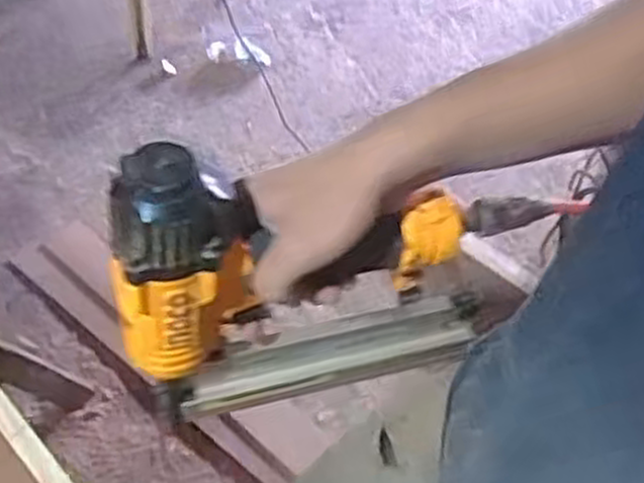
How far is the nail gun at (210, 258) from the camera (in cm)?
49.5
